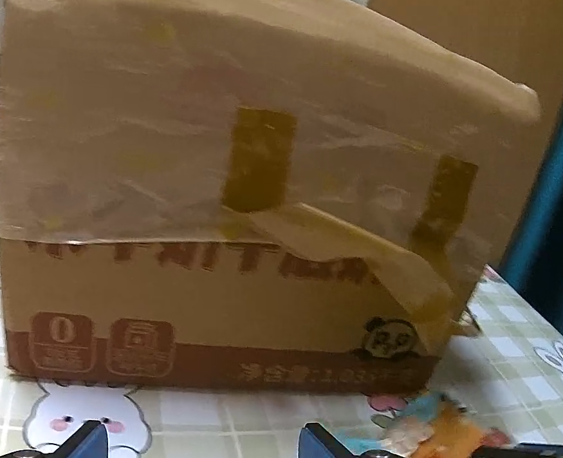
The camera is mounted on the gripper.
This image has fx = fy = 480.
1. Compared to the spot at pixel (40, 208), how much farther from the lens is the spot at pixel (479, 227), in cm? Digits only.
7.2
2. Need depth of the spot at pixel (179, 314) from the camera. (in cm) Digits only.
25.0
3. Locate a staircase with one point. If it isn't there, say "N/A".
N/A
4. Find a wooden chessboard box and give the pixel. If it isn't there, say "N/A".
N/A
